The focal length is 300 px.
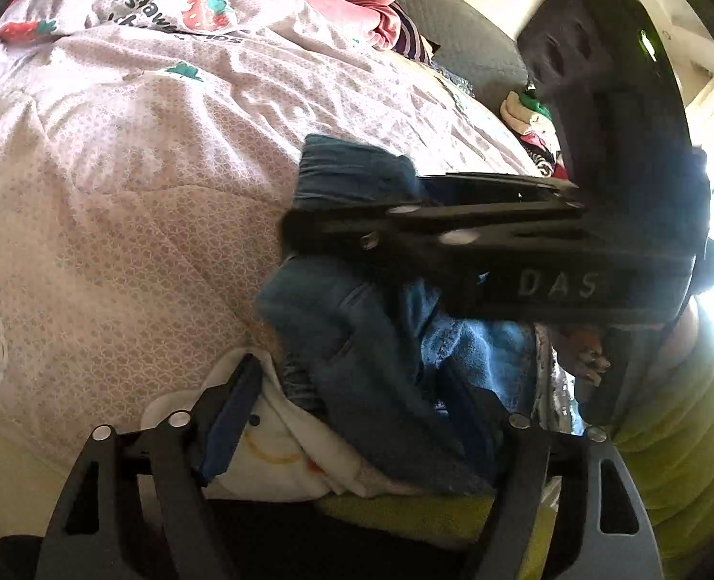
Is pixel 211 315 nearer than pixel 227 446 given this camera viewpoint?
No

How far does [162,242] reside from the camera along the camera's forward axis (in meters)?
0.098

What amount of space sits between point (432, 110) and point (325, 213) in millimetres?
398

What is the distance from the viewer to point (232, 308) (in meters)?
0.105

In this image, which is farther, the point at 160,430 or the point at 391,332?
the point at 391,332

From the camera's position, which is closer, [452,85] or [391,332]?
[391,332]

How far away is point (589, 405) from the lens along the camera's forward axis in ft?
0.371

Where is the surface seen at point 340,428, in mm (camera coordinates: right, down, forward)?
(-5, 48, 95)

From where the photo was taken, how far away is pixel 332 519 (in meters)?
0.102

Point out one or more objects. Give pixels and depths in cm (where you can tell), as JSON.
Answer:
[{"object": "yellow-green garment", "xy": [664, 450]}, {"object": "blue denim pants", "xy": [367, 348], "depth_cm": 8.5}]

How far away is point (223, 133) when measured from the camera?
0.129m

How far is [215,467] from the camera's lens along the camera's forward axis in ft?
0.200

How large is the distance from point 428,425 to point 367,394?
2.4 centimetres

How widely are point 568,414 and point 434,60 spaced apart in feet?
6.958

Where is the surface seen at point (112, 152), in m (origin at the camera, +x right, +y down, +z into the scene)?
(-0.119, -0.067, 0.095)

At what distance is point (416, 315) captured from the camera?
9.1 cm

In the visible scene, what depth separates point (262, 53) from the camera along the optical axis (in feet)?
0.759

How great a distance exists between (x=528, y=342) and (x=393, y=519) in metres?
0.139
